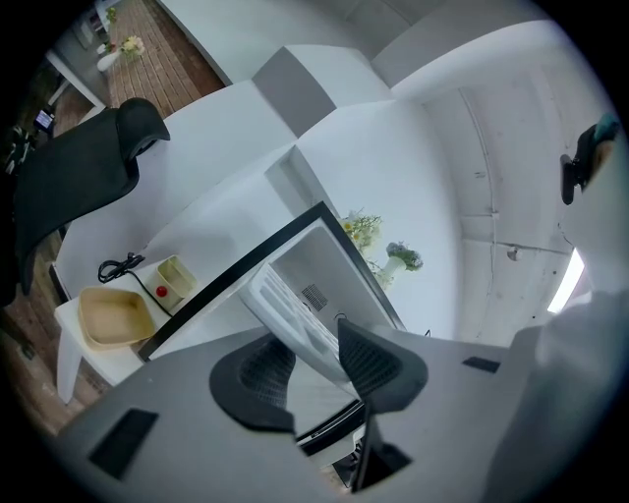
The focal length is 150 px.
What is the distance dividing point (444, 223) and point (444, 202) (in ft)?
0.682

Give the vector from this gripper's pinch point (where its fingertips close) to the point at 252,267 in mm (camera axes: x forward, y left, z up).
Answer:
(92, 98, 28)

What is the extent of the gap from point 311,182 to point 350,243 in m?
0.535

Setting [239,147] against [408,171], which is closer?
[239,147]

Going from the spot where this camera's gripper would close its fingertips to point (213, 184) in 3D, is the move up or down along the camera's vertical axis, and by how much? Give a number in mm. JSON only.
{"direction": "up", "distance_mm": 279}

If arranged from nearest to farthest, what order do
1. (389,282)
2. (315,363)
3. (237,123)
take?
(315,363), (389,282), (237,123)

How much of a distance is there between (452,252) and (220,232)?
7.027 feet

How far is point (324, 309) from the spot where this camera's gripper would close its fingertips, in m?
0.361

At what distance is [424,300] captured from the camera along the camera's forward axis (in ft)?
3.800

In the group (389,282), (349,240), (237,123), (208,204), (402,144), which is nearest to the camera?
(349,240)

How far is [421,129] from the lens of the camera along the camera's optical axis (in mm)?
944

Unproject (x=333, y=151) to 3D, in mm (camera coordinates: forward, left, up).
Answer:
(638, -90, 474)

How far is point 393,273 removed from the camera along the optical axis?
0.495 meters

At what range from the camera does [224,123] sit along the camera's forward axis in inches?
15.89

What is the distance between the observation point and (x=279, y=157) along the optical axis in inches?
23.53

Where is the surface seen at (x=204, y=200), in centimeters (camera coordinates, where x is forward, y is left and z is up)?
(47.2, 41.6, 18.5)

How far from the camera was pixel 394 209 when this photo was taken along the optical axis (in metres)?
0.854

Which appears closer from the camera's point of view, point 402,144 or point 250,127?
point 250,127

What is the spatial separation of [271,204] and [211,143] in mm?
358

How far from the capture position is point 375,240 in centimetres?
30.8

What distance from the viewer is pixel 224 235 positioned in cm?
59.6

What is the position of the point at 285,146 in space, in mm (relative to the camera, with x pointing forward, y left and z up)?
(525, 119, 418)

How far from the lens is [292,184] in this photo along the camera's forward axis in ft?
2.298

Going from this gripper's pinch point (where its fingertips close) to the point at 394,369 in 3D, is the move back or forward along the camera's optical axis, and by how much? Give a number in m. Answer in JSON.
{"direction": "back", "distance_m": 0.055}

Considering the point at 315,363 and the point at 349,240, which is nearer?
the point at 315,363

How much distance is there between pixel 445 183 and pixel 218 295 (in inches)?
75.89

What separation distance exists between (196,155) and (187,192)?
0.447 ft
